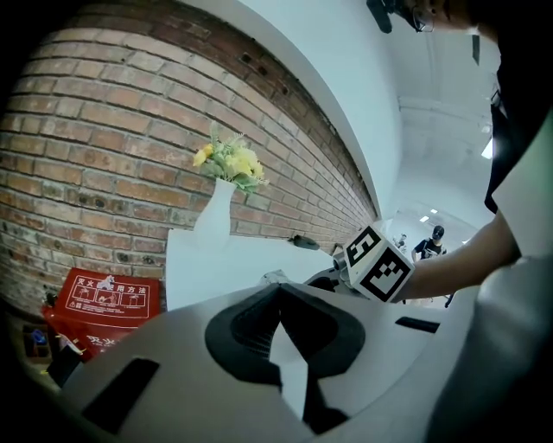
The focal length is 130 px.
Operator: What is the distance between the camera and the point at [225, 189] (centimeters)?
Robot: 31.0cm
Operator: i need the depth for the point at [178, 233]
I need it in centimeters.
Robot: 34.9cm
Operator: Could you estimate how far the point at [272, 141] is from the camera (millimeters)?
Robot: 457mm
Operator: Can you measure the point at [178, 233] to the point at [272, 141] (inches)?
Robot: 18.2in
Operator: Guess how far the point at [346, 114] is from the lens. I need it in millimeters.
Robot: 450mm
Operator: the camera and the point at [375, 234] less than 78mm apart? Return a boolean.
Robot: false
